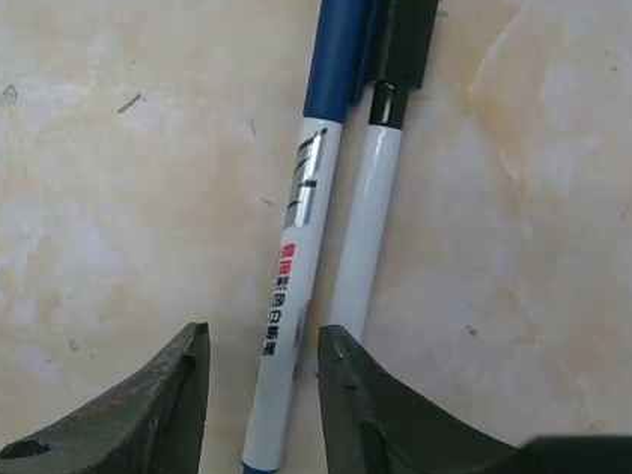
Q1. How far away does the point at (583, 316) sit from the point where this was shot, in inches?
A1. Approx. 6.6 inches.

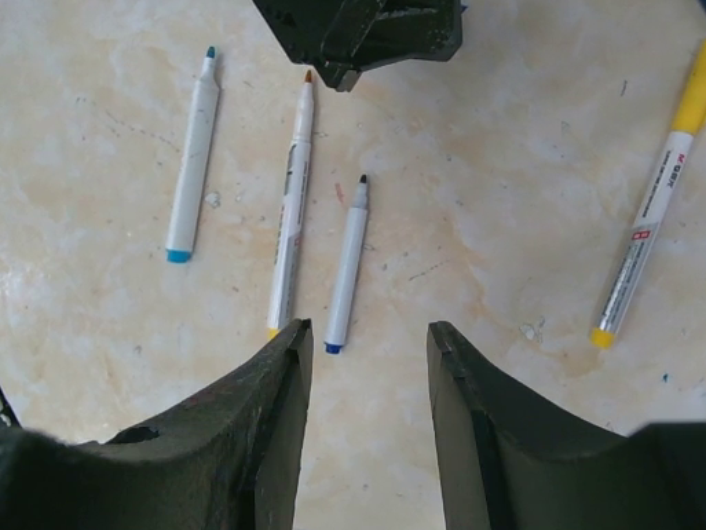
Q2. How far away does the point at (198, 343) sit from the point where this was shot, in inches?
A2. Approx. 11.3 inches.

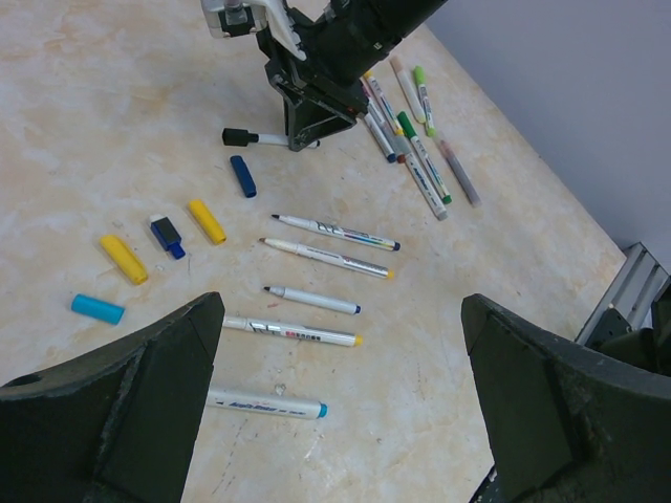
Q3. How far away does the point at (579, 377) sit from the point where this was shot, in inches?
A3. Approx. 3.0 inches.

